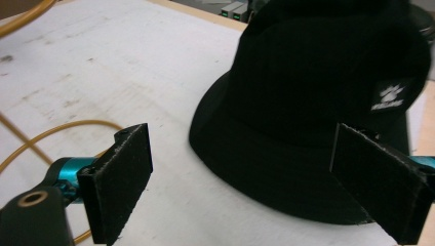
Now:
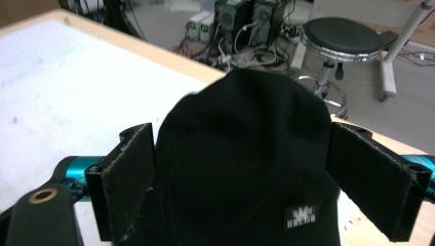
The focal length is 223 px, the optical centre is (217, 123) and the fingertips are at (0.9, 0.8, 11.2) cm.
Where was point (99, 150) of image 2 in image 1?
[166, 82]
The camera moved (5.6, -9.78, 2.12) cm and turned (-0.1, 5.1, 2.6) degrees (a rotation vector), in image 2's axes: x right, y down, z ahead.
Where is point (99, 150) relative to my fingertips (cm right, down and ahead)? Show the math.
Match in image 1: (166, 82)
Lens distortion: small
Without the rotation = (166, 82) rotated by (0.1, -5.1, -2.6) degrees = (143, 83)
Parallax in y = 83 − 150 = -67 px
Pixels from centre = 83 − 123 = -40 px
Depth = (focal length × move down − pixels from centre × move ahead) ÷ parallax = (223 × (-9.78) − (-40) × 2.12) ÷ (-67) = (-2180.94 − (-84.8)) ÷ (-67) = -2096.14 ÷ (-67) = 31.3 cm
Right of the camera = (x − centre x) × depth ÷ focal length = (99 − 217) × 31.3 ÷ 223 = -16.6 cm
Down from the camera = (y − centre y) × depth ÷ focal length = (150 − 123) × 31.3 ÷ 223 = 3.8 cm
From the fingertips = (right, down, depth) − fingertips = (-16.6, 3.8, 31.3) − (0.9, 0.8, 11.2) = (-17.5, 3.0, 20.1) cm
If I closed now, would that point be between the fingertips? no
